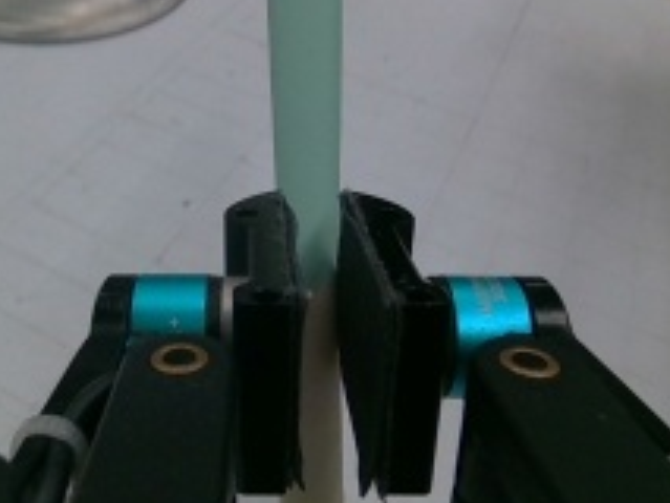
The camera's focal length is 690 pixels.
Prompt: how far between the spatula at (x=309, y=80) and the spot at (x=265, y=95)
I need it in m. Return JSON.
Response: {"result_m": 0.19}

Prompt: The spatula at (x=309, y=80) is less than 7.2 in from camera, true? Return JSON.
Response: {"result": true}

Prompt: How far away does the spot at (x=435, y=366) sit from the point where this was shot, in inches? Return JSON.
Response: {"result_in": 3}

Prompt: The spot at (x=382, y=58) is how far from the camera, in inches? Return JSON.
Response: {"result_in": 13}

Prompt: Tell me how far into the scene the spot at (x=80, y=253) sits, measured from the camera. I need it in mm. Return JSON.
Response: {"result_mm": 210}

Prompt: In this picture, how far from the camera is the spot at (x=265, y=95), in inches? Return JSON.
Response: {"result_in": 11}

